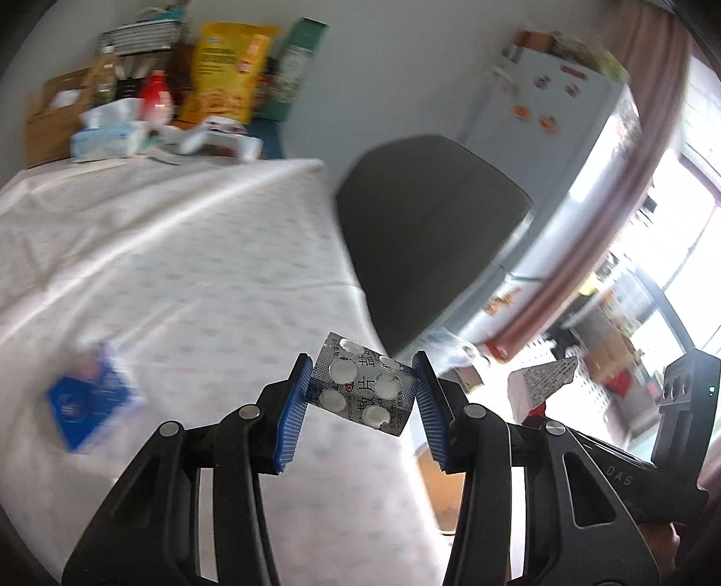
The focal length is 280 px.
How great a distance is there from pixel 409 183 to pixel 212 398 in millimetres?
598

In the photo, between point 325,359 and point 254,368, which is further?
point 254,368

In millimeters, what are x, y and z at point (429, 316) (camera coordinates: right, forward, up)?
(116, 461, -40)

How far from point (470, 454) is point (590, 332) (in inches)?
120.95

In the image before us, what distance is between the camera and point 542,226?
0.76m

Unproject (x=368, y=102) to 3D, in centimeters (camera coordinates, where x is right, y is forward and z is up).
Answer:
(2.7, 80.6, 66.0)

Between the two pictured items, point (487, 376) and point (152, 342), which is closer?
point (152, 342)

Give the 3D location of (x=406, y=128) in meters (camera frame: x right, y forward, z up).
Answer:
(0.176, 0.919, 0.622)

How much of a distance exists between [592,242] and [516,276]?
469 mm

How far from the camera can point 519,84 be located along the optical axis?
695mm

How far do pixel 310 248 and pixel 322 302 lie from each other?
0.08 meters

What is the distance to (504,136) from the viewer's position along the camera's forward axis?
32.15 inches

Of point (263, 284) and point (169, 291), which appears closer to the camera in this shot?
point (169, 291)

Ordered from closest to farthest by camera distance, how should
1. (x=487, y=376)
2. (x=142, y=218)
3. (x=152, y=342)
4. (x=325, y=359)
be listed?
(x=325, y=359), (x=152, y=342), (x=142, y=218), (x=487, y=376)

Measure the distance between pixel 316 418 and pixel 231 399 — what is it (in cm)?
6.2

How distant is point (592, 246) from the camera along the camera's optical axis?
2.946 feet

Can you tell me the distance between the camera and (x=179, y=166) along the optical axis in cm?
34.1

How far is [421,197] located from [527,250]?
0.49m

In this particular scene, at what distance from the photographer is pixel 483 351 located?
1.28 metres

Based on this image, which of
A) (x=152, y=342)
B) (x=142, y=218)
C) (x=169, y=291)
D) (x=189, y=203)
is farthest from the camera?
(x=189, y=203)

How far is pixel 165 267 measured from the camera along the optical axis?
21.7cm

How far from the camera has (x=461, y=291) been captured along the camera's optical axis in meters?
0.42

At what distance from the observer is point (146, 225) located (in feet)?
0.74
